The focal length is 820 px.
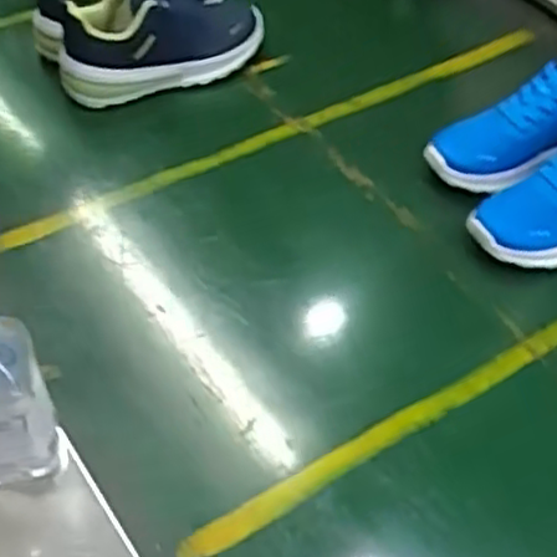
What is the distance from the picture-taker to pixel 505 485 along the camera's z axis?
1.925 feet

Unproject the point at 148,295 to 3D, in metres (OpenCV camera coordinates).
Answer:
(-0.113, 0.015, 0.707)

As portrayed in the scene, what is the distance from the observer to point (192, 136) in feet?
3.044

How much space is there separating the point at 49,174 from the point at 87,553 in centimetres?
71.2

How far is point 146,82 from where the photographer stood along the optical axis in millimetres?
857

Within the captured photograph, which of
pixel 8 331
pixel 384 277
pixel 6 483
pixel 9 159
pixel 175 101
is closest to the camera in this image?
pixel 8 331

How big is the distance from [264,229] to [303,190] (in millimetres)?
67

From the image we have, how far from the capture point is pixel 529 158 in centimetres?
78.5

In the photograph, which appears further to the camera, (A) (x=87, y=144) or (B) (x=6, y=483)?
(A) (x=87, y=144)

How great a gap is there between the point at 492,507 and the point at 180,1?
55.4 centimetres

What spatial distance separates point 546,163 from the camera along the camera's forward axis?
0.755 metres

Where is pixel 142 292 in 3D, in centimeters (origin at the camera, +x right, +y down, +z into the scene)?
(-11.8, 1.3, 70.9)

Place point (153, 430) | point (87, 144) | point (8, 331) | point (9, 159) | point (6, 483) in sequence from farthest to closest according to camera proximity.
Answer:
point (9, 159) → point (87, 144) → point (153, 430) → point (6, 483) → point (8, 331)

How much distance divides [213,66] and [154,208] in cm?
19.0

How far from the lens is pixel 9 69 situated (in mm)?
976

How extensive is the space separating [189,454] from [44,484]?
119 millimetres

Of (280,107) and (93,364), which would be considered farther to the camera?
(280,107)

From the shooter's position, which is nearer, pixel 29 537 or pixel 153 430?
pixel 29 537

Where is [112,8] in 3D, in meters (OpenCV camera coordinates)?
(-0.165, -0.268, 0.827)

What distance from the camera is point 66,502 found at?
56.2 centimetres

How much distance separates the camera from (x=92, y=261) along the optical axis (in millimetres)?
735

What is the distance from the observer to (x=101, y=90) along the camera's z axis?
2.796ft

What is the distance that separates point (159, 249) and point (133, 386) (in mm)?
143
